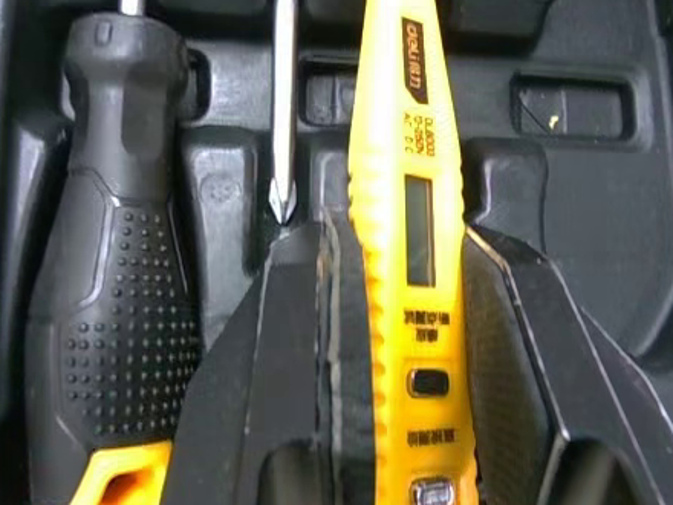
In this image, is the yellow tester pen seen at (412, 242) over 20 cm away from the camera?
No.
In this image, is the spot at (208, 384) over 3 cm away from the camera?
Yes.
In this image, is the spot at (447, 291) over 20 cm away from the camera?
No.
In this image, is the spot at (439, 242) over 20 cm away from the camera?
No.
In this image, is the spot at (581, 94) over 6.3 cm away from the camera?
Yes.
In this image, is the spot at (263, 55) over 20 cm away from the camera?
No.
